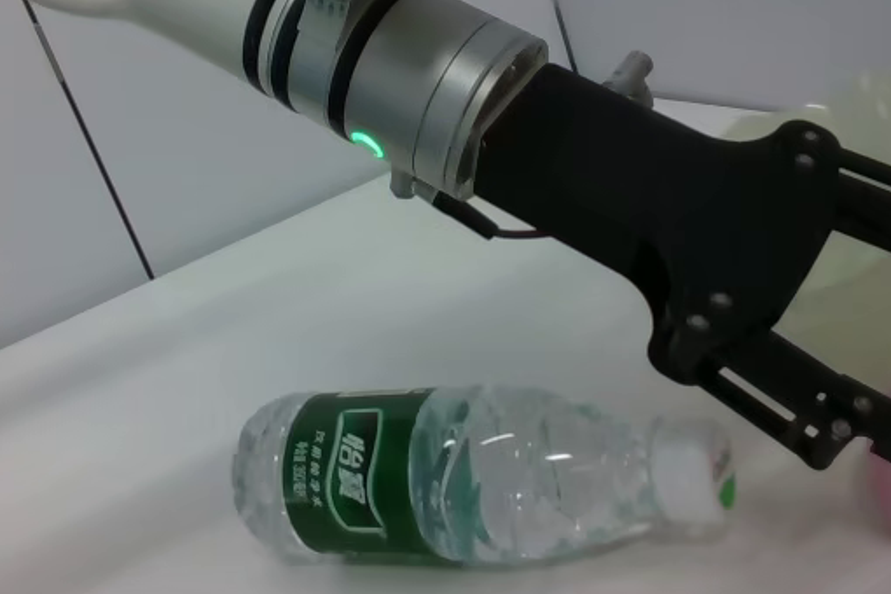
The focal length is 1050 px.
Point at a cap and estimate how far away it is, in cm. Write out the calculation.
Location: (692, 456)
Opposite edges: (692, 420), (692, 528)
Size in pixels = 528 - 420 = 108 px
Actual size ≈ 3.3 cm
Distance = focal length × actual size / size in pixels = 1050 × 3.3 / 108 = 32.1 cm
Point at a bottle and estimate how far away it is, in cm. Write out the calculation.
Location: (476, 474)
Opposite edges: (233, 475), (732, 475)
Size in pixels = 732 - 233 = 499 px
Actual size ≈ 17.9 cm
Distance = focal length × actual size / size in pixels = 1050 × 17.9 / 499 = 37.7 cm
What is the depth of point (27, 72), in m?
0.782
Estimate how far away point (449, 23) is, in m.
0.324
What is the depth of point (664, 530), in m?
0.361
